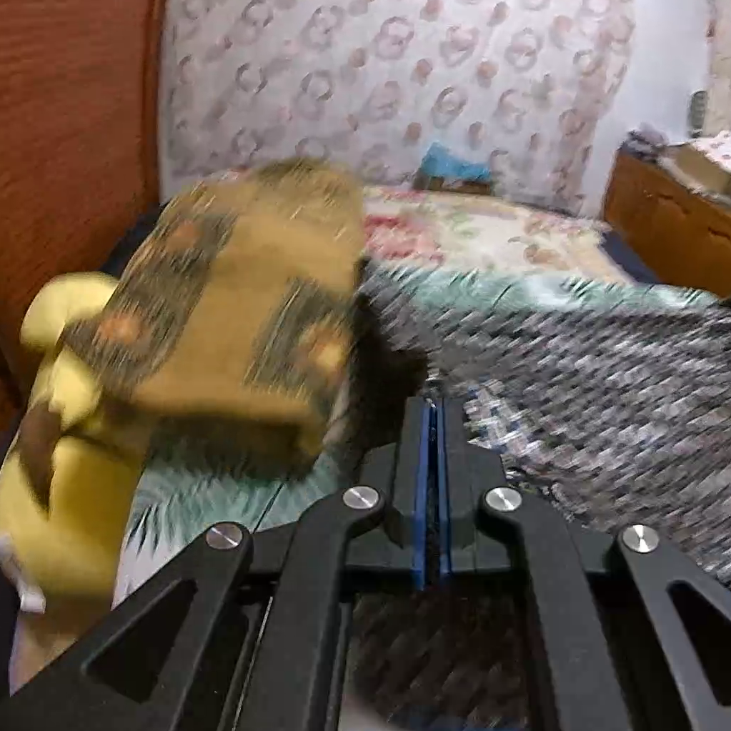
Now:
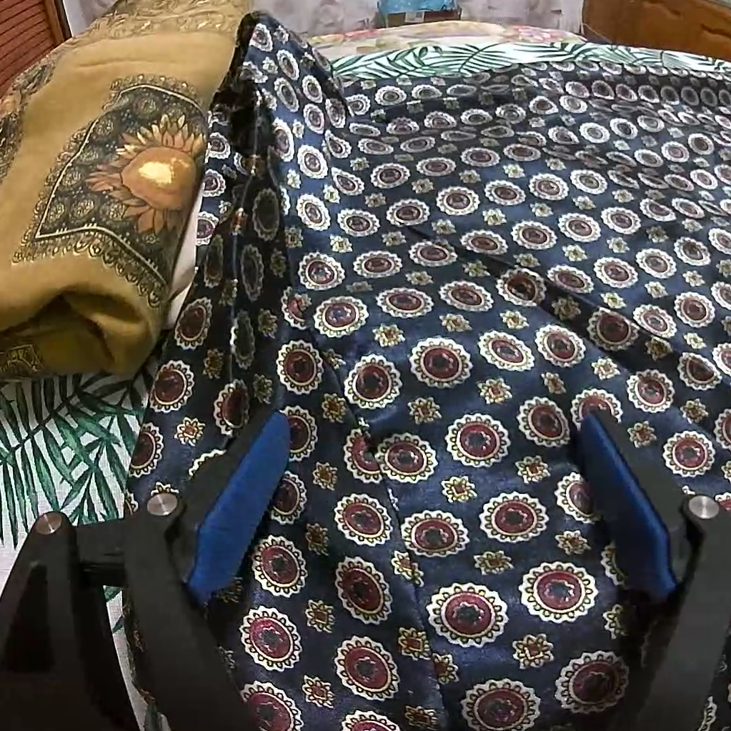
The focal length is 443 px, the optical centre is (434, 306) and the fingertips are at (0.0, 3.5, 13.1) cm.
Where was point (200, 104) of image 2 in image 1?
[346, 310]
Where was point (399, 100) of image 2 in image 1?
[451, 325]
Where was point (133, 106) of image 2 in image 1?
[309, 301]
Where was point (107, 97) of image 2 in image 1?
[288, 285]
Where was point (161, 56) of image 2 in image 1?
[319, 261]
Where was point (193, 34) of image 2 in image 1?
[335, 245]
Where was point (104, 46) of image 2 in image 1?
[272, 230]
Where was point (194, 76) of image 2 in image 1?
[338, 282]
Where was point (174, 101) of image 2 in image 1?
[333, 303]
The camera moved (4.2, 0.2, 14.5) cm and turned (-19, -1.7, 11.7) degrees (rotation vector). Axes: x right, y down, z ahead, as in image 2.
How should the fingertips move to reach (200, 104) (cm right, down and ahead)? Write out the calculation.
In image 1: (346, 310)
Lens distortion: too large to triangulate
Depth by eye: about 16.6 cm
Right of the camera: about -10.7 cm
Down from the camera: about -9.2 cm
From the fingertips = (right, down, depth) - fingertips = (-10.7, -9.2, 16.6) - (0.0, 3.5, 13.1) = (-10.7, -12.7, 3.5) cm
Between the fingers? no
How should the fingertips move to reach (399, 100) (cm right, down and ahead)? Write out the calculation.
In image 1: (451, 325)
Lens distortion: too large to triangulate
Depth by eye: about 22.0 cm
Right of the camera: about -1.9 cm
Down from the camera: about -11.1 cm
From the fingertips = (right, down, depth) - fingertips = (-1.9, -11.1, 22.0) - (0.0, 3.5, 13.1) = (-1.9, -14.6, 8.9) cm
Between the fingers? no
